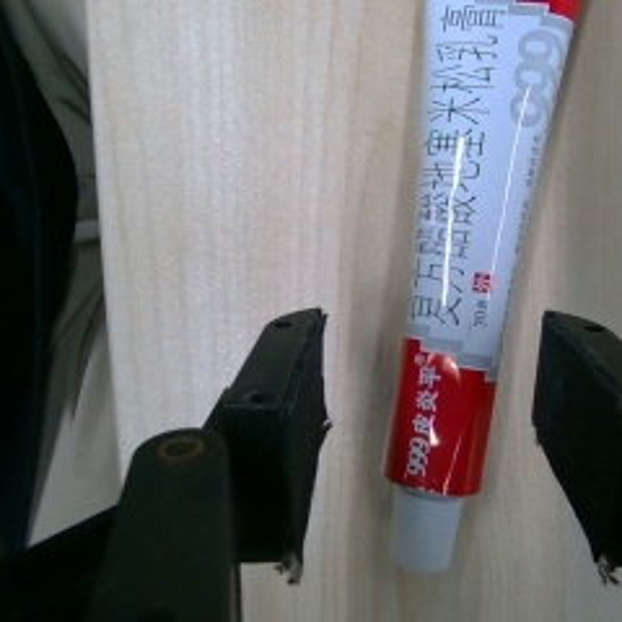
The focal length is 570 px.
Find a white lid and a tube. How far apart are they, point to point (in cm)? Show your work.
White lid: at (426, 511), depth ≈ 11.6 cm
Tube: at (496, 40), depth ≈ 11.4 cm
Gap across the image ≈ 9.7 cm
Depth gap = 11.6 − 11.4 = 0.2 cm
Total distance = √(gap across the image² + depth gap²) = √(9.7² + 0.2²) = 9.7 cm
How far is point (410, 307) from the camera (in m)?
0.117
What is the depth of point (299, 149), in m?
0.129
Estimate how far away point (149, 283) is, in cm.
13.2
